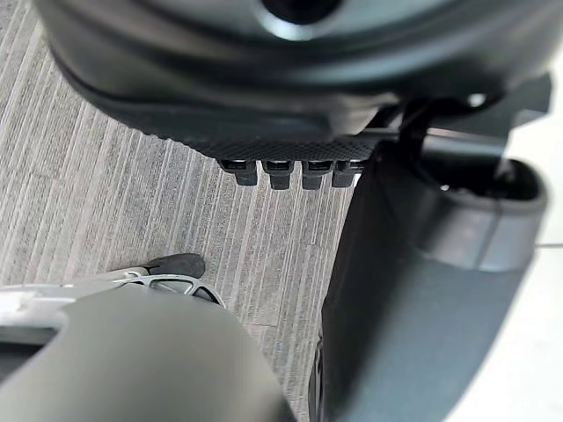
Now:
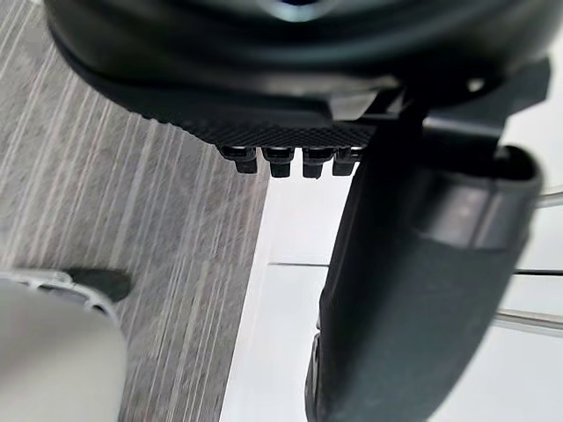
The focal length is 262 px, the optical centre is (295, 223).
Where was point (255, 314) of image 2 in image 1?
hidden
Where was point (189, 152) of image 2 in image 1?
hidden
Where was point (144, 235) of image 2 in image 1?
[263, 224]
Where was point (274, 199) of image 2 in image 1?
hidden
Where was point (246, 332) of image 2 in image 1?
hidden
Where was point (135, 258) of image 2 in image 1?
[258, 244]
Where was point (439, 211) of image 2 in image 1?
on the gripper
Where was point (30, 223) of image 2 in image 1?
[184, 216]
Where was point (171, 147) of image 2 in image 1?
hidden
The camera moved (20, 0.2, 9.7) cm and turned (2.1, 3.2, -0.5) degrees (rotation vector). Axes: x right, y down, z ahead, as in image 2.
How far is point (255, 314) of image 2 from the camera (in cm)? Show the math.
In image 1: hidden, so can't triangulate
Estimated depth: about 53.9 cm
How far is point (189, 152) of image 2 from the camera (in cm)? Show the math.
In image 1: hidden, so can't triangulate
Estimated depth: about 60.4 cm
